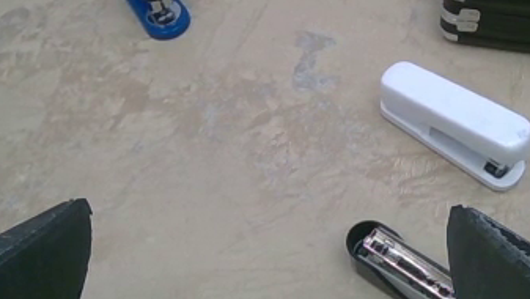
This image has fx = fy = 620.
Give the true size of the white stapler at (478, 134) along its longest axis. A rough figure will do. Spell it out.

Ten centimetres.

Range to the white stapler at (478, 134)? A rough figure will do. Spell it out.

Thirty-six centimetres.

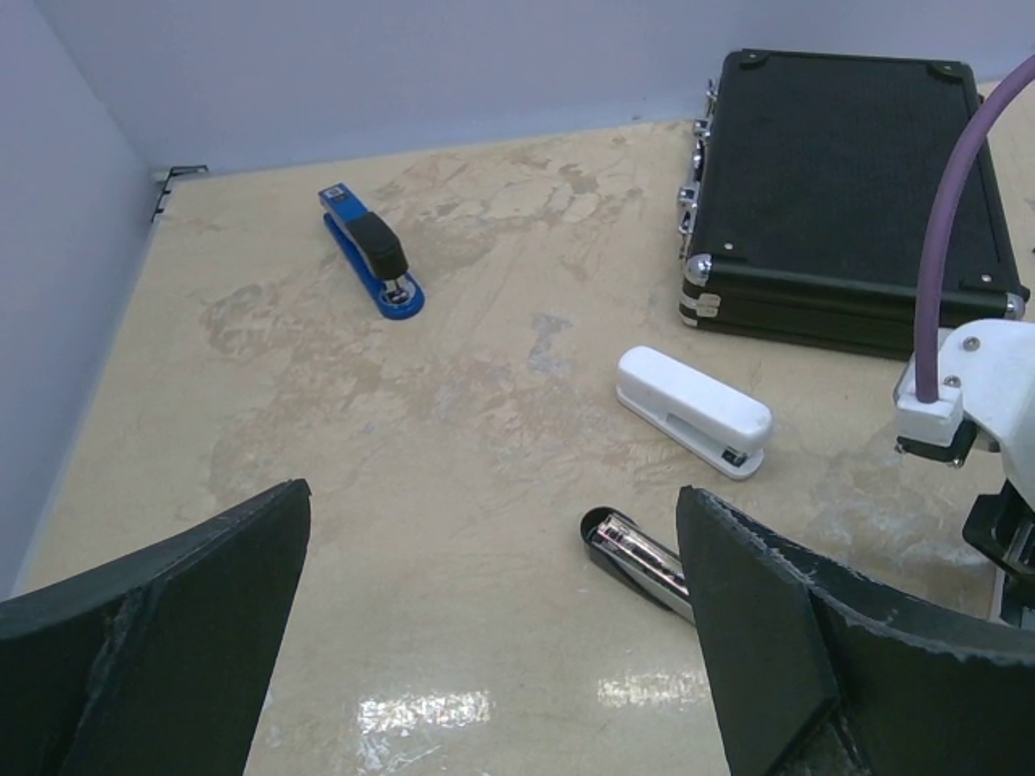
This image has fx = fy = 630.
Range to the white stapler at (717, 421)? A rough figure will do. Spell it out.

Thirty-seven centimetres.

